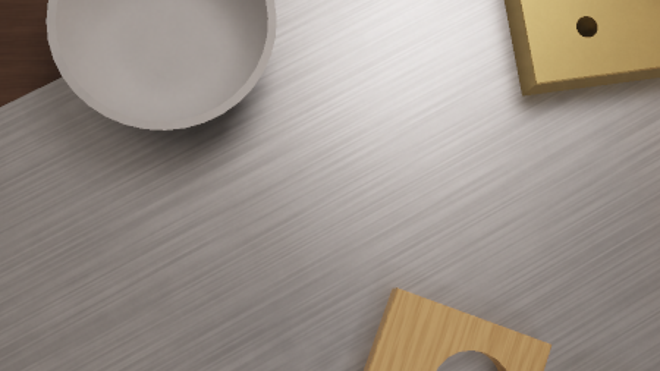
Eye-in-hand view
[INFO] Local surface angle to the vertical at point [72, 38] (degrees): 30
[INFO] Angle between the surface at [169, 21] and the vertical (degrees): 90
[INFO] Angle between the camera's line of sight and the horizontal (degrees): 79
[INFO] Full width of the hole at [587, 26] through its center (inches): 0.3
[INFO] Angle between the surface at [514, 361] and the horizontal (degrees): 1
